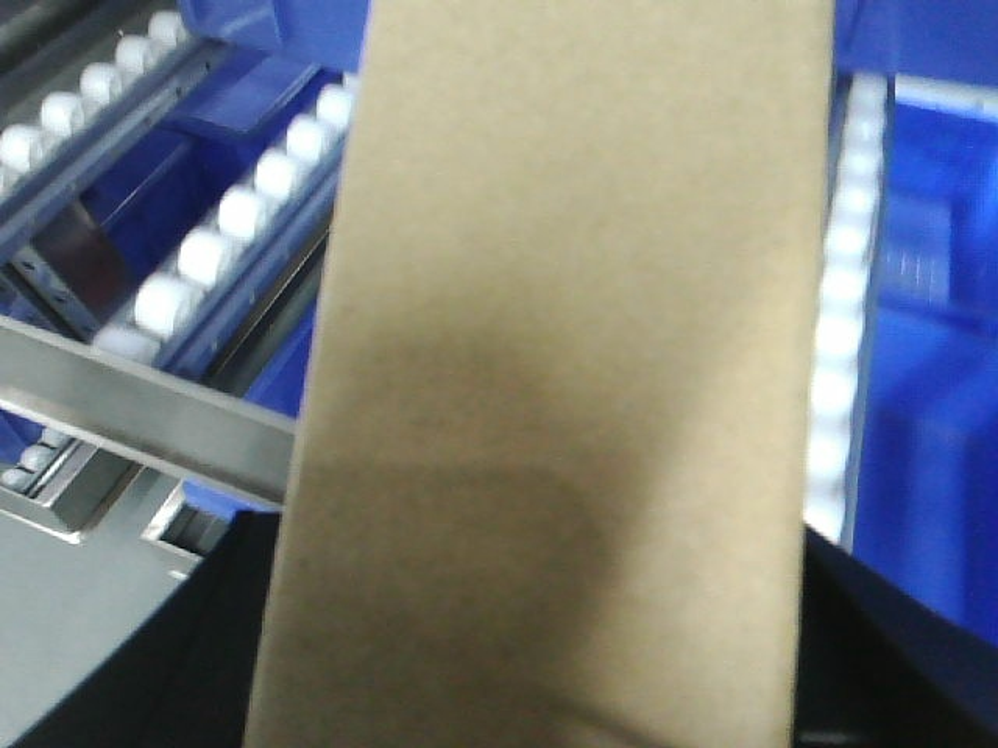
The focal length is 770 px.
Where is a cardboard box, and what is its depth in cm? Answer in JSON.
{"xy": [577, 312], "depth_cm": 7.6}
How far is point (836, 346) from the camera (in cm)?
37.3
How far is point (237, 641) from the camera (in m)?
0.080
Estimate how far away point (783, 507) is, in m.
0.078
